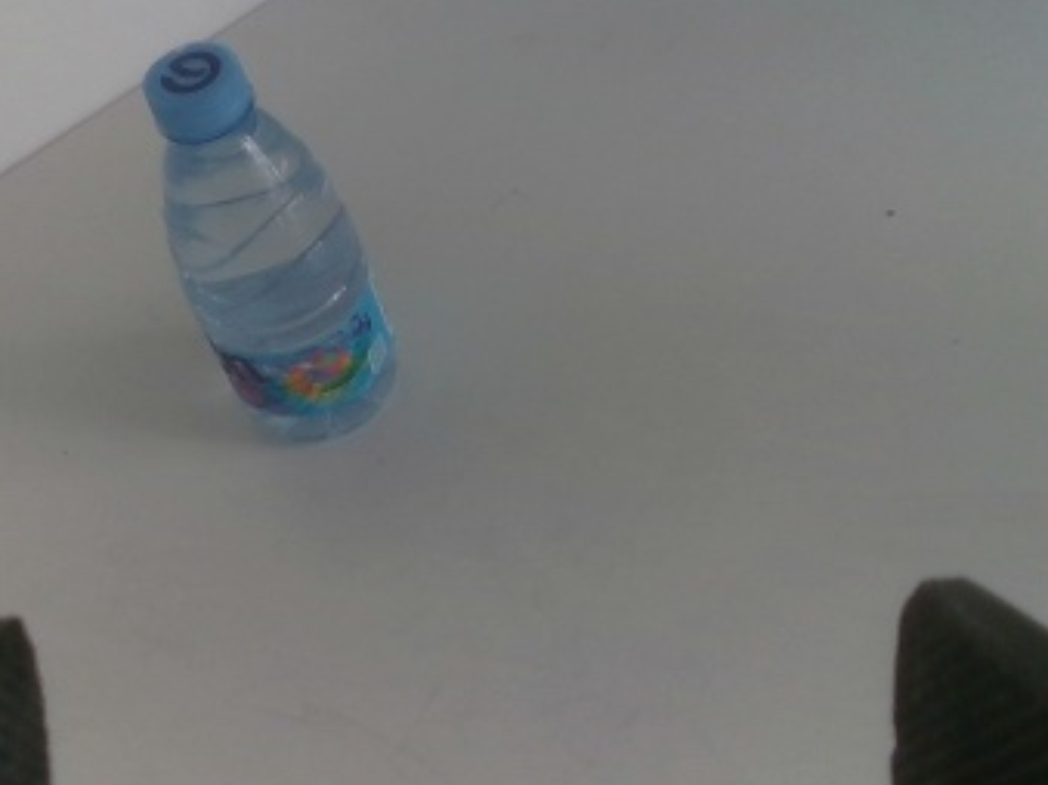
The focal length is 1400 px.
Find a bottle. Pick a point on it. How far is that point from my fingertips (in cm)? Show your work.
Where the fingertips would meet: at (486, 703), depth ≈ 11.9 cm
Bottle: at (273, 248), depth ≈ 46.6 cm
Forward = object depth - fingertip depth = 46.6 - 11.9 = 34.7 cm
Right of the fingertips ≈ -5.9 cm
Down from the fingertips ≈ -6.1 cm
Total distance = √(forward² + right² + down²) = √(34.7² + (-5.9)² + (-6.1)²) = 35.7 cm
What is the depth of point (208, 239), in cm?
46.4
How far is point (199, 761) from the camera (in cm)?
46.1
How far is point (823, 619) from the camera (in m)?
0.45
